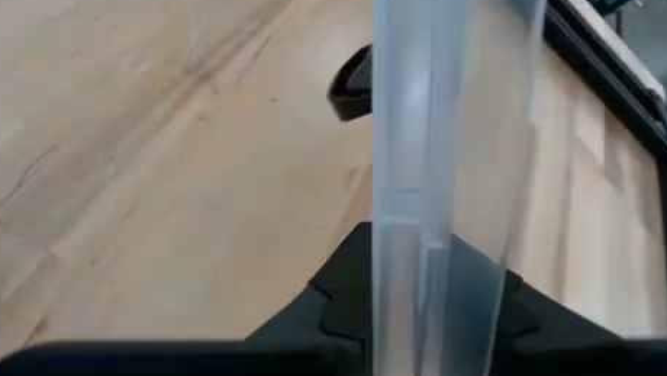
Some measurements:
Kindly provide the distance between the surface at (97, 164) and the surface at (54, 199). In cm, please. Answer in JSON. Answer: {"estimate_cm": 2.1}
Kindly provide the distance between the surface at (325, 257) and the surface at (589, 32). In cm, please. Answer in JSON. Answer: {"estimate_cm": 44.8}
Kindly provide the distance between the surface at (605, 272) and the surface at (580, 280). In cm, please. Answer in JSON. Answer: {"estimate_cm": 4.1}
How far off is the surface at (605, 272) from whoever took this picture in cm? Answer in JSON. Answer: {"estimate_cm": 37.1}
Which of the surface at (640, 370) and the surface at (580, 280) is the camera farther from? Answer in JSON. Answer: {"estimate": "surface at (580, 280)"}
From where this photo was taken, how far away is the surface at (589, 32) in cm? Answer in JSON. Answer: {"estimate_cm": 50.6}
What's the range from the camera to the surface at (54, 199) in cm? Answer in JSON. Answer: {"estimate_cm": 17.5}
